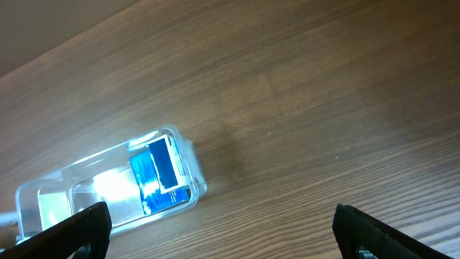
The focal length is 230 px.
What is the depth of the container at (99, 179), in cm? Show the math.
Actual size ≈ 17.0 cm
Edge pixels: (92, 155), (121, 232)
Size in the image = √((121 - 92)² + (232 - 155)²) = 82 px
Depth = focal length × actual size / size in the image = 230 × 17.0 / 82 = 47.7 cm
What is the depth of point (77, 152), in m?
0.50
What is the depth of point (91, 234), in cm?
8.1
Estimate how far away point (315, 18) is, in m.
0.44
